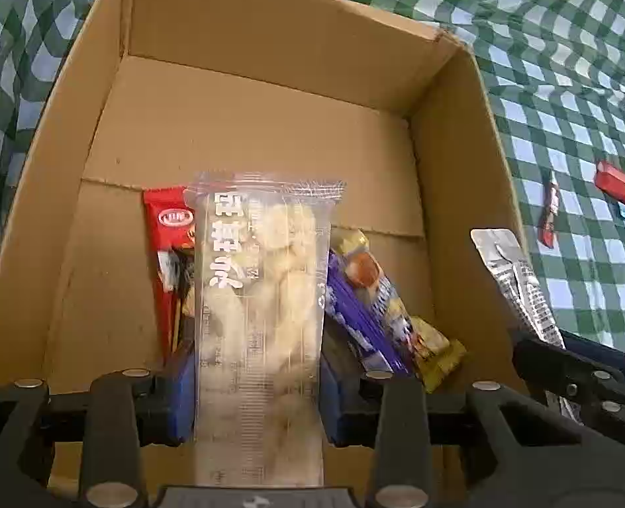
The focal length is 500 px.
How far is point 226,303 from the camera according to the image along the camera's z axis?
13.6cm

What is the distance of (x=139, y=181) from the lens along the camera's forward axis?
329 mm

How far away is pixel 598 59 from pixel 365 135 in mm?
531

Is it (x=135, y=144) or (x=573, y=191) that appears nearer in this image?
(x=135, y=144)

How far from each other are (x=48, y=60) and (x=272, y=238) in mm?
362

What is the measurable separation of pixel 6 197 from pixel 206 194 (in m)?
0.26

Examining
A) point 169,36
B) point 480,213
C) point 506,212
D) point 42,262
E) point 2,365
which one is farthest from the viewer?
point 169,36

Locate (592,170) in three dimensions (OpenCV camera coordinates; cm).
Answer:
(36.8, -10.3, 56.2)

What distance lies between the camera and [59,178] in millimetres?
256

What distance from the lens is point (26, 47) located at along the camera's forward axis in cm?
32.2

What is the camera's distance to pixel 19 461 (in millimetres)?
61

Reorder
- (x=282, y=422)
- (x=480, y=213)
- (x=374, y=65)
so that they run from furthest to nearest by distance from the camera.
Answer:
1. (x=374, y=65)
2. (x=480, y=213)
3. (x=282, y=422)

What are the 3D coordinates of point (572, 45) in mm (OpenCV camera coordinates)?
(406, -308, 628)

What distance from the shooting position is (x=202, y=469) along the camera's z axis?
0.418 feet

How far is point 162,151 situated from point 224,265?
237mm

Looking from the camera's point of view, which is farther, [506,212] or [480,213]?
[480,213]

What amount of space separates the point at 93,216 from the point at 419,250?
0.801 ft

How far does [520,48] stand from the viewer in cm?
60.4

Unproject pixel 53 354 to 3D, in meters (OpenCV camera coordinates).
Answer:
(-0.154, 0.062, 0.263)

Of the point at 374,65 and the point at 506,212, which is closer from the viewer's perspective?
the point at 506,212

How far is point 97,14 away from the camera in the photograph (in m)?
0.26

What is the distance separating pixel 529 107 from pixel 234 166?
16.11 inches

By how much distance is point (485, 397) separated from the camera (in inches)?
3.75
